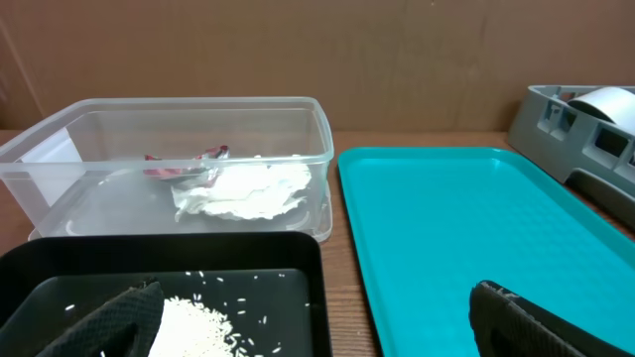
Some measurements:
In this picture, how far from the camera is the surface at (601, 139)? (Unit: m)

roughly 0.428 meters

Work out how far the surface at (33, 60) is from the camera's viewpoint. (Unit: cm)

roughly 53.8 centimeters

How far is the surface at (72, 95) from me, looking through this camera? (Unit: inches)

roughly 22.5 inches

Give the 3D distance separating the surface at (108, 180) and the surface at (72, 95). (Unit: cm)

roughly 39.8 centimeters

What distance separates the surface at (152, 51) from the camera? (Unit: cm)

roughly 53.7 centimeters

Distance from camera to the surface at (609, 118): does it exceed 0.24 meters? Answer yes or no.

yes

